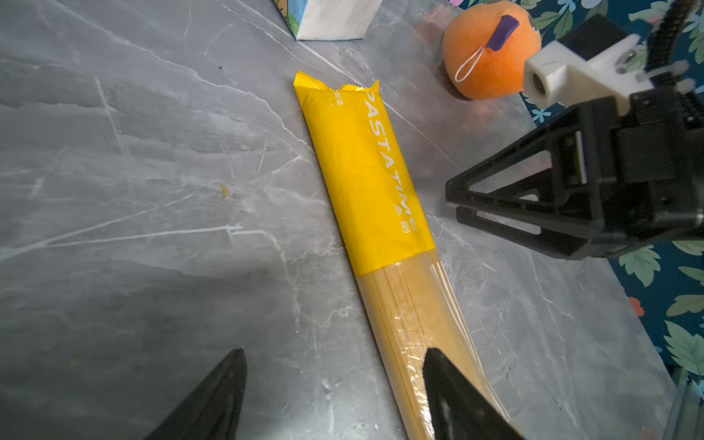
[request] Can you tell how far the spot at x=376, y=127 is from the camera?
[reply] 20.2 cm
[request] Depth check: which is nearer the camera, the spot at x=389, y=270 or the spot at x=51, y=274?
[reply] The spot at x=51, y=274
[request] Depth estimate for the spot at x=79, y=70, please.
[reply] 14.4 cm
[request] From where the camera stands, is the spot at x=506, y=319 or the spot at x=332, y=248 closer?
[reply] The spot at x=332, y=248
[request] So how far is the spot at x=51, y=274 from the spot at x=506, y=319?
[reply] 33.3 cm
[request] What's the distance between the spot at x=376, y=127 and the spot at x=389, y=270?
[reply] 11.0 cm
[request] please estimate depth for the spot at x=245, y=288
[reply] 14.6 cm
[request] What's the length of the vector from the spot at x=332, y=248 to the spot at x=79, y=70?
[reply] 18.3 cm
